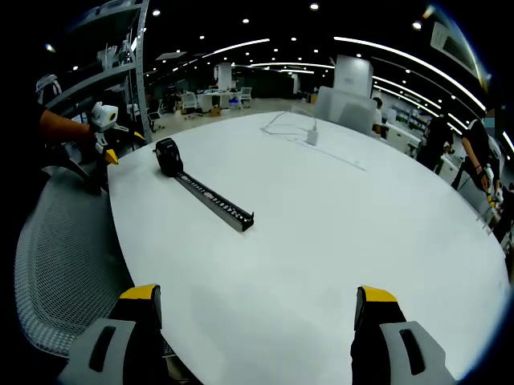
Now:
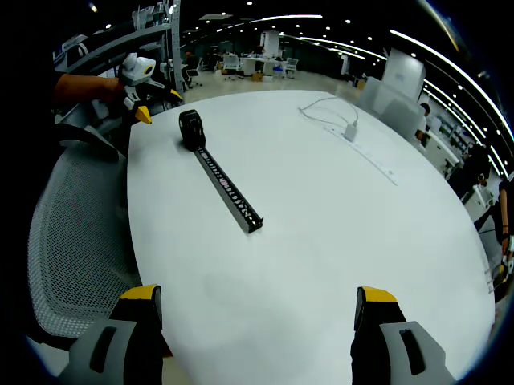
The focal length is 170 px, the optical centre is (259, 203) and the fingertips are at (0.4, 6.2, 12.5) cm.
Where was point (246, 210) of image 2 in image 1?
[235, 212]
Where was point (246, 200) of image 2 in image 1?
[233, 204]
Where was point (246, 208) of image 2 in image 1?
[234, 210]
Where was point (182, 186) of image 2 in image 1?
[168, 205]
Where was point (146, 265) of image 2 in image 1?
[140, 278]
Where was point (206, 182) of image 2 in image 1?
[191, 199]
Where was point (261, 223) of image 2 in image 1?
[252, 220]
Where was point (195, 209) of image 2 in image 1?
[184, 222]
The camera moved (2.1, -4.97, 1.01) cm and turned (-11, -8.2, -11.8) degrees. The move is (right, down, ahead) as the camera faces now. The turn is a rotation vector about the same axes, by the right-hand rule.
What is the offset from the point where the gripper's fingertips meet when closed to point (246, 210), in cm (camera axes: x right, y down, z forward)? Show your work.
Match in image 1: (235, 212)
Lens distortion: small
Corrected for the turn = (235, 212) rotated by (11, 8.2, 11.8) degrees = (261, 177)
Parallax in y = 177 - 210 = -33 px
Pixels from centre = 177 - 203 = -26 px
Depth = (focal length * move down - pixels from centre * move ahead) / parallax = (170 * (-4.97) - (-26) * 1.01) / (-33) = (-844.9 - (-26.26)) / (-33) = -818.64 / (-33) = 24.8 cm
Right of the camera = (x - centre x) * depth / focal length = (246 - 259) * 24.8 / 170 = -1.9 cm
Down from the camera = (y - centre y) * depth / focal length = (210 - 203) * 24.8 / 170 = 1.0 cm
From the fingertips = (right, down, depth) - fingertips = (-1.9, 1.0, 24.8) - (0.4, 6.2, 12.5) = (-2.3, -5.2, 12.3) cm
If I closed now, would that point be between the fingertips? no
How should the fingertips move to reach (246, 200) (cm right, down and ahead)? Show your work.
Match in image 1: (233, 204)
Lens distortion: small
Corrected for the turn = (233, 204) rotated by (11, 8.2, 11.8) degrees = (261, 168)
Parallax in y = 168 - 200 = -32 px
Pixels from centre = 168 - 203 = -35 px
Depth = (focal length * move down - pixels from centre * move ahead) / parallax = (170 * (-4.97) - (-35) * 1.01) / (-32) = (-844.9 - (-35.35)) / (-32) = -809.55 / (-32) = 25.3 cm
Right of the camera = (x - centre x) * depth / focal length = (246 - 259) * 25.3 / 170 = -1.9 cm
Down from the camera = (y - centre y) * depth / focal length = (200 - 203) * 25.3 / 170 = -0.4 cm
From the fingertips = (right, down, depth) - fingertips = (-1.9, -0.4, 25.3) - (0.4, 6.2, 12.5) = (-2.3, -6.6, 12.8) cm
If I closed now, would that point be between the fingertips? no
